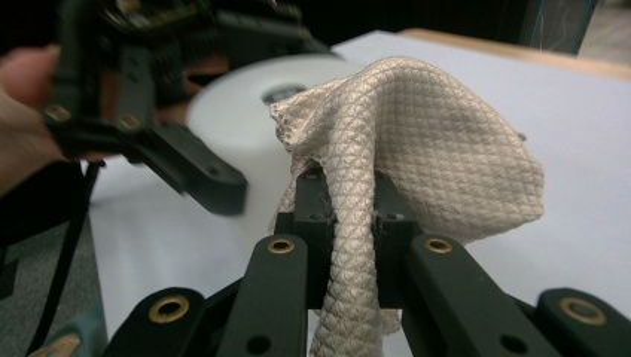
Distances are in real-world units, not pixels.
Compute the norm of the vector from point (168, 52) to point (189, 89).

2.1 cm

Who's closer to the camera, point (259, 275) or point (168, 52)?

point (259, 275)

How far away from the viewer does point (410, 73) sit?

8.6 cm

Would point (323, 110) be more than 5 cm from the camera in this shot? Return a boolean.

true

Is point (445, 63) at less than 20 cm from the camera? Return a boolean.

false

Along the viewing direction, how far away is point (524, 133)?

28.8 cm

How far is point (445, 63) away from point (259, 275)?

45.1 cm

